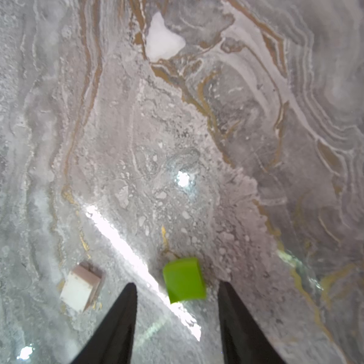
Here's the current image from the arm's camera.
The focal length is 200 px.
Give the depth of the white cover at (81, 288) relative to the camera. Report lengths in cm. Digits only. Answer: 11.0
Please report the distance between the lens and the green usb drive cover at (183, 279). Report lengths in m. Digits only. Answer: 0.099
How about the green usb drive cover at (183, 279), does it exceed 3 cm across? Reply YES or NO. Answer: NO
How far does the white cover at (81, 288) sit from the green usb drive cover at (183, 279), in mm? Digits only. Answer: 56
